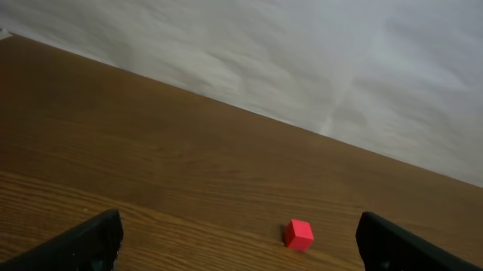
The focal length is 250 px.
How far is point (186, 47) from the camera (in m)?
0.570
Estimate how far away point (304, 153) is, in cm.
54.2
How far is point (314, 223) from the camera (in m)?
0.366
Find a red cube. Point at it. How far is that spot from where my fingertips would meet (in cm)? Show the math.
Where the fingertips would meet: pixel (237, 226), depth: about 9.7 cm
Red cube: pixel (299, 233), depth: about 30.7 cm
Ahead = object depth - fingertip depth = 30.7 - 9.7 = 21.0 cm
Right of the fingertips: about 7.8 cm
Down from the fingertips: about 8.8 cm
Total distance = sqrt(ahead^2 + right^2 + down^2) = sqrt(21.0^2 + 7.8^2 + 8.8^2) = 24.1 cm
